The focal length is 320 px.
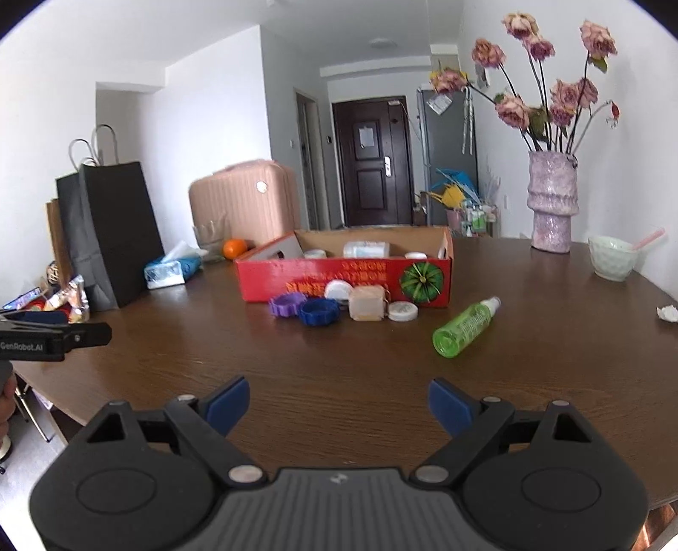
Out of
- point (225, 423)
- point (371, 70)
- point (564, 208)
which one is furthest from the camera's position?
point (371, 70)

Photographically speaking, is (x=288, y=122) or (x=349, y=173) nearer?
(x=288, y=122)

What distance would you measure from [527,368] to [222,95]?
11.374 ft

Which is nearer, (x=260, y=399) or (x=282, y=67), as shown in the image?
(x=260, y=399)

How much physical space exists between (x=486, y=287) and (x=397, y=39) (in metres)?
4.005

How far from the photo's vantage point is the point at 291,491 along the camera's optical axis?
47 millimetres

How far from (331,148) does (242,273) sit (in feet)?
15.195

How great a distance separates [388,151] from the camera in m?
4.625

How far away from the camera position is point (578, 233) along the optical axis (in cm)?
81.4

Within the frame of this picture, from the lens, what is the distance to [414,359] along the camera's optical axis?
11.98 inches

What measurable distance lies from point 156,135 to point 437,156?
3.190 meters

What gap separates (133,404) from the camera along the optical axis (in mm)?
262

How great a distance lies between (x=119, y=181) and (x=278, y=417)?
67.7 centimetres

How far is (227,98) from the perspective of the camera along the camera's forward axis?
2749mm

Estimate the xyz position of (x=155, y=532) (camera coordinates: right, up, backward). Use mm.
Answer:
(-30, -40, -31)

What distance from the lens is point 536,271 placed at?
19.98 inches

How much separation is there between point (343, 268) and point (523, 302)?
264 millimetres

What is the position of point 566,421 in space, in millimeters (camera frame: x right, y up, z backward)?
(66, -40, -66)

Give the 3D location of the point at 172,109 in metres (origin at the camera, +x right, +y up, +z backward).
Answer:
(-1.903, 1.966, -2.927)

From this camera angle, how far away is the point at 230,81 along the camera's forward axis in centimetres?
267.8

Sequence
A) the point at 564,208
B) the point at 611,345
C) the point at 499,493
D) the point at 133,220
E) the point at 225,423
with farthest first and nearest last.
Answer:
the point at 133,220 → the point at 564,208 → the point at 611,345 → the point at 225,423 → the point at 499,493

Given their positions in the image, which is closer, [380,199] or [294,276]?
[294,276]

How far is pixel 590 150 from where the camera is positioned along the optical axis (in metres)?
0.650
